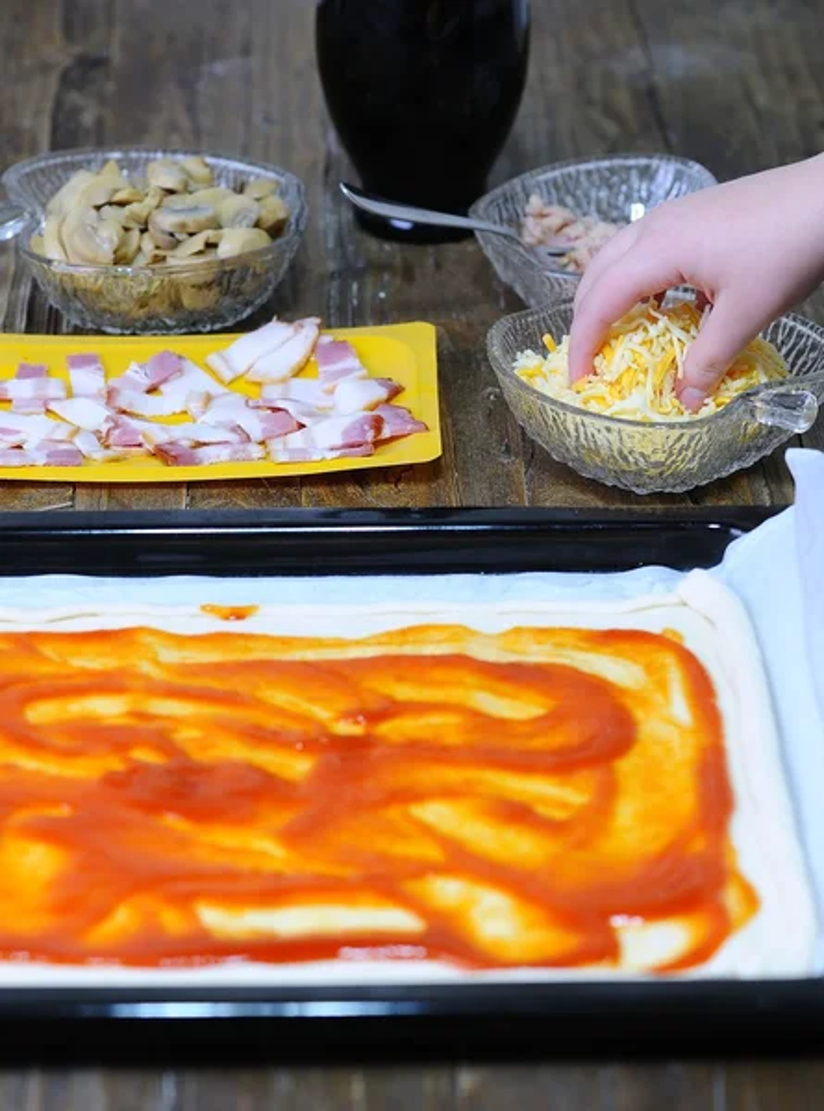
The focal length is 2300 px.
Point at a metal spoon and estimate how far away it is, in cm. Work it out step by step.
Location: (445, 221)
Edge pixels: (341, 191), (567, 252)
Apparent span = sqrt((567 - 341)^2 + (252 - 191)^2) = 234 px
Physical span ≈ 10.9 cm
Depth = focal length * physical span / apparent span = 2300 * 10.9 / 234 = 107.1 cm
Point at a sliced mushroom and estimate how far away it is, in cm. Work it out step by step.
Location: (182, 219)
Edge pixels: (149, 223), (215, 215)
Apparent span = sqrt((215 - 149)^2 + (223 - 215)^2) = 66 px
Physical span ≈ 3.1 cm
Depth = focal length * physical span / apparent span = 2300 * 3.1 / 66 = 108.0 cm
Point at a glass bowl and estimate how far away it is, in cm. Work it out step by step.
Location: (584, 199)
Edge pixels: (484, 252), (693, 162)
Apparent span = sqrt((693 - 484)^2 + (252 - 162)^2) = 228 px
Physical span ≈ 11.4 cm
Depth = focal length * physical span / apparent span = 2300 * 11.4 / 228 = 115.0 cm
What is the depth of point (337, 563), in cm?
87.1
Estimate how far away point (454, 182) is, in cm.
114.2
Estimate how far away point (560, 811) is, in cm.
77.5
